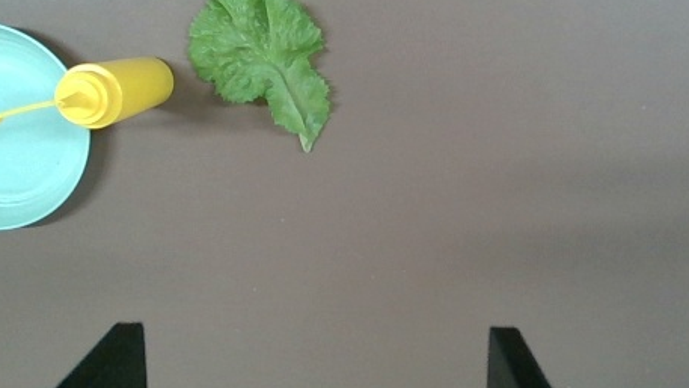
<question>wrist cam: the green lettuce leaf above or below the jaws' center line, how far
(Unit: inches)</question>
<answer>up by 3.9</answer>
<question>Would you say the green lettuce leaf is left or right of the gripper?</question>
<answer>left</answer>
